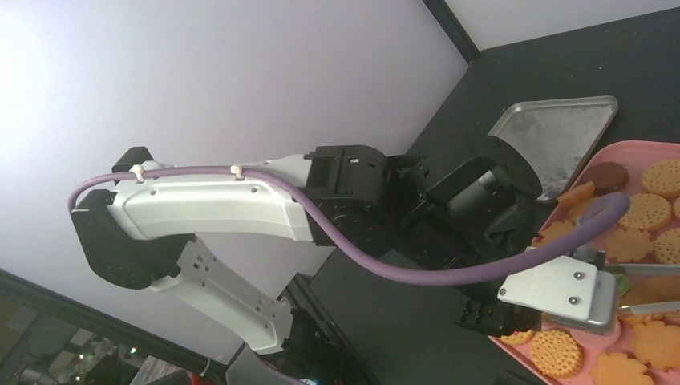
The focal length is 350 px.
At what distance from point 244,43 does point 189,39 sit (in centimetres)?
10.4

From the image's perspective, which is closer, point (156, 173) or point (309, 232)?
point (309, 232)

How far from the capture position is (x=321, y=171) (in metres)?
0.28

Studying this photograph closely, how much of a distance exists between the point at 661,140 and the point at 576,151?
0.09 metres

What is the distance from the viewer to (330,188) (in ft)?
0.85

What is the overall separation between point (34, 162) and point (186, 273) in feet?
1.46

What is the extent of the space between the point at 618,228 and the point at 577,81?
11.92 inches

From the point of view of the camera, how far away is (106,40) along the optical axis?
0.60m

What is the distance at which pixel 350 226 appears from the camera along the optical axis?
0.852ft

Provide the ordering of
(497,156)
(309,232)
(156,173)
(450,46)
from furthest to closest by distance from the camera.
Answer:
(450,46) → (156,173) → (309,232) → (497,156)

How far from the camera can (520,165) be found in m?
0.25

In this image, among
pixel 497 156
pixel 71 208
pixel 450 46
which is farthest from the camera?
pixel 450 46

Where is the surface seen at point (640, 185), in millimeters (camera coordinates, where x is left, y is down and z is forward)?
(-354, -9, 399)

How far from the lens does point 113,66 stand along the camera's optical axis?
0.62m

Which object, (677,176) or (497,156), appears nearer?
(497,156)

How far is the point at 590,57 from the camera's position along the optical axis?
1.915 ft

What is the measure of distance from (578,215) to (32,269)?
2.915ft

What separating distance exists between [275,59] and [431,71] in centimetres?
40.8

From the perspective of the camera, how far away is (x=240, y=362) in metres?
0.79

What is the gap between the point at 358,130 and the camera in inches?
33.10

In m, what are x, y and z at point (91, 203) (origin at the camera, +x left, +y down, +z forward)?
(0.207, 0.008, 0.291)

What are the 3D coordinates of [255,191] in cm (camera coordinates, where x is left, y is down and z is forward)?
(6.4, -0.2, 27.7)

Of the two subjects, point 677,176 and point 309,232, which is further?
point 677,176
